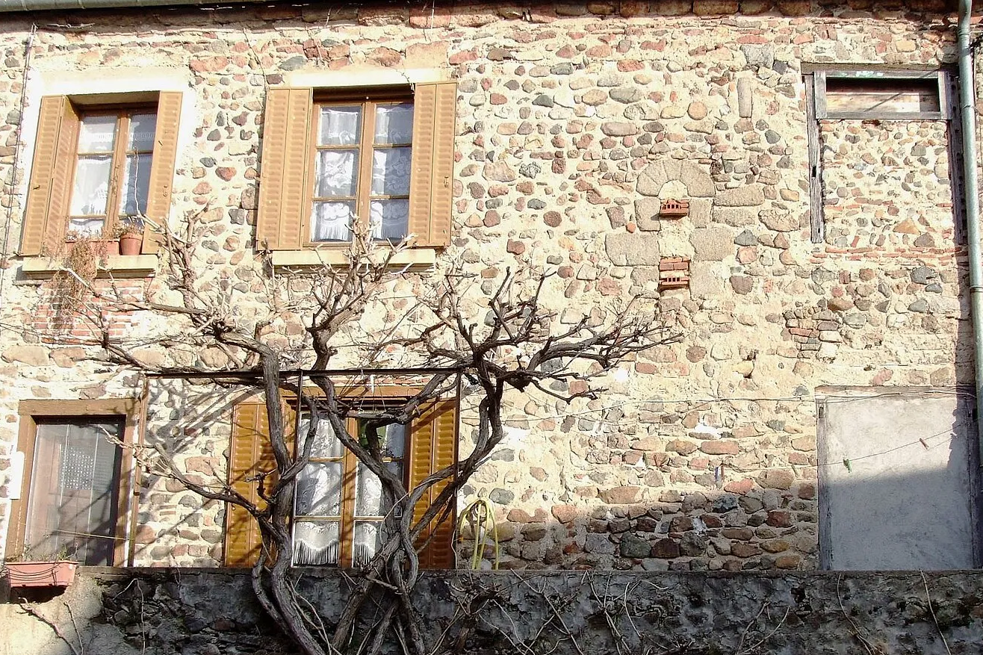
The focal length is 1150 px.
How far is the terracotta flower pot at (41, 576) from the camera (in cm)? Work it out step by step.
Endpoints: (7, 575), (75, 574)
Actual span: about 37.4 cm
Span in pixels = sqrt((75 - 7)^2 + (575 - 574)^2) = 68 px
Depth = focal length * actual span / span in pixels = 1150 * 37.4 / 68 = 632.5 cm
